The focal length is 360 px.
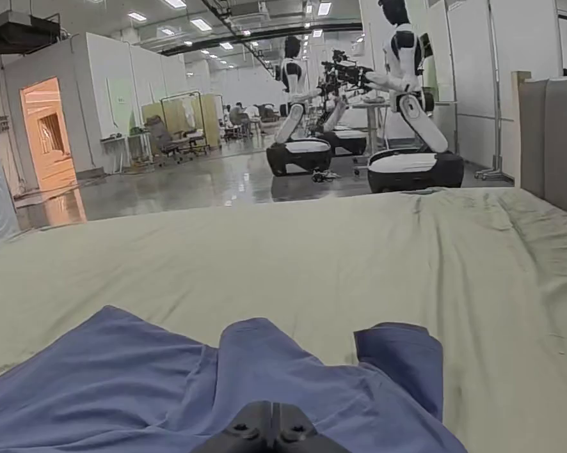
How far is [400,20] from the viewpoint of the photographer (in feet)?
7.63

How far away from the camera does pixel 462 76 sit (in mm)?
3572

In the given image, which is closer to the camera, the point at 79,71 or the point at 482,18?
the point at 482,18

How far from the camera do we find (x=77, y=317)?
0.54 metres

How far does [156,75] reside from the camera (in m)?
7.79

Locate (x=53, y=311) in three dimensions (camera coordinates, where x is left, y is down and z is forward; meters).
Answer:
(0.417, 0.149, 0.562)

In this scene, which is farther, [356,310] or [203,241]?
[203,241]

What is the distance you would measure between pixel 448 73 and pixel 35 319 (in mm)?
4620

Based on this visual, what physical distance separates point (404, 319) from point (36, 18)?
8193 millimetres

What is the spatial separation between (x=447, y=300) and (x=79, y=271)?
0.75 metres

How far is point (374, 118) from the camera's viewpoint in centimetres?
447.1

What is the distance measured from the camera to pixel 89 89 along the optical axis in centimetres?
649.5

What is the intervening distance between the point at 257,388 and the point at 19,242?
3.955 feet

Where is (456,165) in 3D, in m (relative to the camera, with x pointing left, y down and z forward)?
(-1.255, -0.460, 2.452)

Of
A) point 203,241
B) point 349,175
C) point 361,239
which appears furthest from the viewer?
point 349,175

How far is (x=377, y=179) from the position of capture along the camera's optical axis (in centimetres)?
261.9

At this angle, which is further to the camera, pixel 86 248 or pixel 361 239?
pixel 86 248

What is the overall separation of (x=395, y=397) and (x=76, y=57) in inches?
324.62

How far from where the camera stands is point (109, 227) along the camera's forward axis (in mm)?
1105

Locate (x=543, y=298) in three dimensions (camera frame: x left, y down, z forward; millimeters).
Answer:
(-382, 98, 441)

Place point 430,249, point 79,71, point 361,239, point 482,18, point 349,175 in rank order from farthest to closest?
point 79,71
point 349,175
point 482,18
point 361,239
point 430,249

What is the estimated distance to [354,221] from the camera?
2.898ft

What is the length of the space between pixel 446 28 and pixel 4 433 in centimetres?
485.0
